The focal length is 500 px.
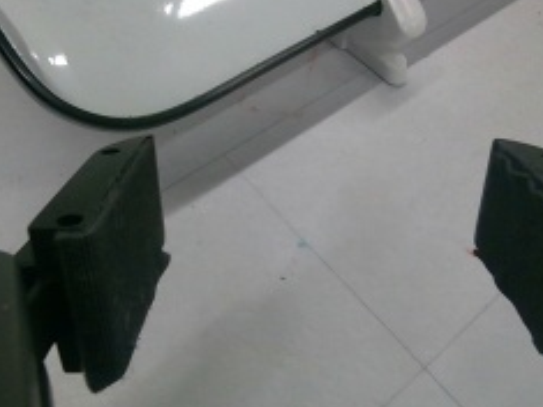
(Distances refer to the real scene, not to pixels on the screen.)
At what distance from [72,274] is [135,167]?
0.090 feet

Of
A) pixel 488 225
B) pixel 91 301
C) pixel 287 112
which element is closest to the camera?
pixel 91 301

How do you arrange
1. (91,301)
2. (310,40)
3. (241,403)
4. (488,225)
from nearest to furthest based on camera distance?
(91,301), (488,225), (241,403), (310,40)

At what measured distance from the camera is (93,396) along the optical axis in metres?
0.128

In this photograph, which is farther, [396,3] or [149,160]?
[396,3]

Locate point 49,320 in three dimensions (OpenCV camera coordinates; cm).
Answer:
(-3.4, 1.8, 7.8)

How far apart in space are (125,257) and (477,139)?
139 mm

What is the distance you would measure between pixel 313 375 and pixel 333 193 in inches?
2.36

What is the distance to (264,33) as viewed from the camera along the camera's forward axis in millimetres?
152

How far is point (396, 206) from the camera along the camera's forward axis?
6.39 inches

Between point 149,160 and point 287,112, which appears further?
point 287,112

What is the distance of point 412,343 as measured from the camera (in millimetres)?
137

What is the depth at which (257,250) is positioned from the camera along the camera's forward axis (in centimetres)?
15.2

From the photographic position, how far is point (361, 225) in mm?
158

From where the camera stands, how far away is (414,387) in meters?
0.131

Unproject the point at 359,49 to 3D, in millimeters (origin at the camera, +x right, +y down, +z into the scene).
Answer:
(34, -59, 192)

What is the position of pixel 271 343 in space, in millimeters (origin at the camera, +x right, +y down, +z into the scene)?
(0, 38, 137)

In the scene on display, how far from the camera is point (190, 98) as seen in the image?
14.3 cm

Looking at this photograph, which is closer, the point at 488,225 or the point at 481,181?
the point at 488,225

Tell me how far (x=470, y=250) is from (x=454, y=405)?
4.8cm

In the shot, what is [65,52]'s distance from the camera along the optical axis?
12.9 centimetres

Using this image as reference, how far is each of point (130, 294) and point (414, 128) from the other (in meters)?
0.128

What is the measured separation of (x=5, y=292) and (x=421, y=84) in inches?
6.56
